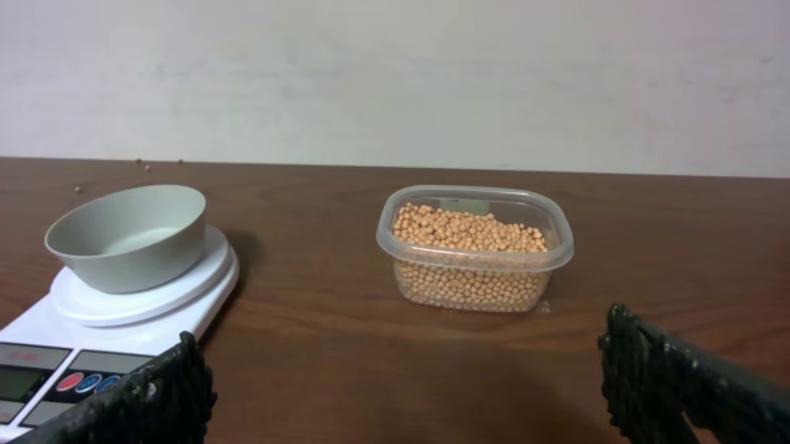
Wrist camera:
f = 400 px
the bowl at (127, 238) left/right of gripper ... Left
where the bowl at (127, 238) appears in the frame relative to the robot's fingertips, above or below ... Above
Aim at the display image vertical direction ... Down
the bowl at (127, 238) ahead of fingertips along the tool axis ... 0.264m
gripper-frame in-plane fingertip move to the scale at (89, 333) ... 0.233m to the left / 0.135m down
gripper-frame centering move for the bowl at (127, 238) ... 0.253m to the left / 0.103m down
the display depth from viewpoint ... 0.275m
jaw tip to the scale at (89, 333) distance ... 0.318m
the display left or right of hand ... Left
